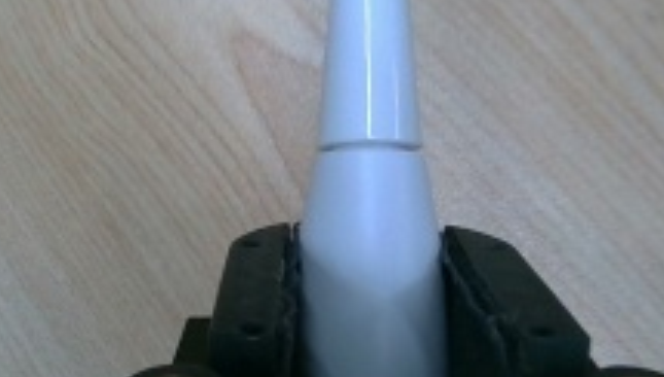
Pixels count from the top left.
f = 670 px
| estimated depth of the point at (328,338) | 89 mm |
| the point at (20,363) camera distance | 124 mm |
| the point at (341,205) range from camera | 91 mm |
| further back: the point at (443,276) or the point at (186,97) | the point at (186,97) |
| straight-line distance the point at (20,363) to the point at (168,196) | 43 mm |
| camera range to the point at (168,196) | 127 mm |
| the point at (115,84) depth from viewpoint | 131 mm |
